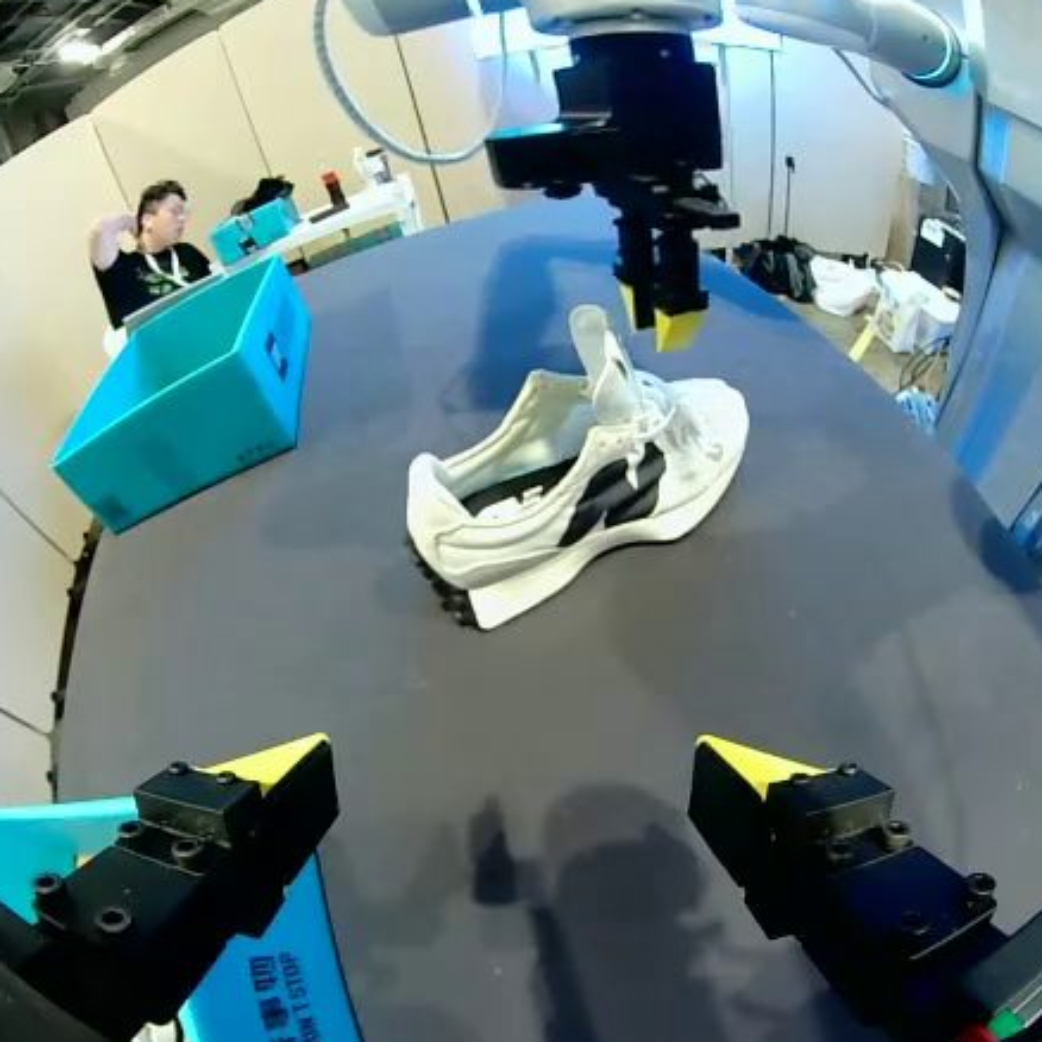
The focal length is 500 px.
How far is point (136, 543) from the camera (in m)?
0.49
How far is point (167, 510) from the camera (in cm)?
51.3
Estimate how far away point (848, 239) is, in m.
1.90
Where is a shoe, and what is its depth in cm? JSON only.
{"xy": [579, 484], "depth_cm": 30.1}
